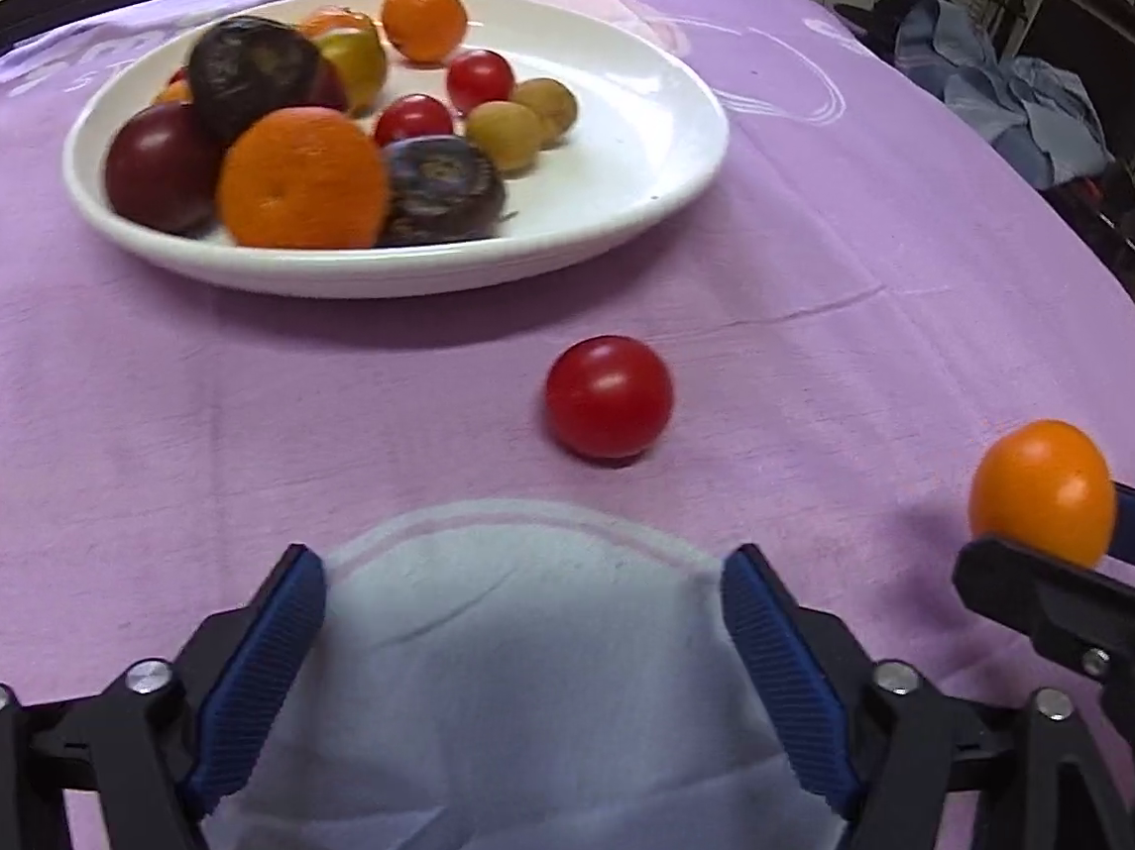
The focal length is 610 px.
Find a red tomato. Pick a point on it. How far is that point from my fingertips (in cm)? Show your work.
Where the fingertips would meet: at (519, 555), depth ≈ 13.1 cm
Red tomato: at (609, 390), depth ≈ 13.2 cm
Ahead = object depth − fingertip depth = 13.2 − 13.1 = 0.1 cm
Right of the fingertips ≈ 2.0 cm
Down from the fingertips ≈ -3.6 cm
Distance = √(ahead² + right² + down²) = √(0.1² + 2.0² + (-3.6)²) = 4.1 cm
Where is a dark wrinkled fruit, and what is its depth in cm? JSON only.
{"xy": [449, 193], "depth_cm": 16.3}
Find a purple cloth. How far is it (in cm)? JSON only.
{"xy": [14, 448], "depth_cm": 12.5}
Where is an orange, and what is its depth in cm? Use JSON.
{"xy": [306, 175], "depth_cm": 12.7}
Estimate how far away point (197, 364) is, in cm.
14.9
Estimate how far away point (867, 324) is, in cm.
19.2
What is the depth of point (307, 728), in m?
0.101
